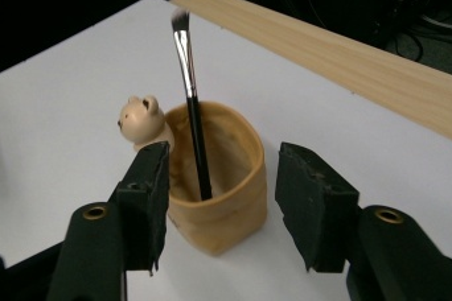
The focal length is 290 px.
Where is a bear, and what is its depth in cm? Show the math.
Location: (143, 126)
Edge pixels: (124, 135), (164, 117)
Size in pixels = √((164 − 124)² + (135 − 117)²) = 44 px
True size ≈ 2.4 cm
Distance from the camera = focal length × true size / size in pixels = 290 × 2.4 / 44 = 15.8 cm
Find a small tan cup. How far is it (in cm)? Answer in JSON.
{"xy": [217, 221], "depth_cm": 15.7}
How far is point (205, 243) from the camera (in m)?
0.178
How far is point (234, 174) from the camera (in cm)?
21.4
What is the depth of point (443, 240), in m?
0.176
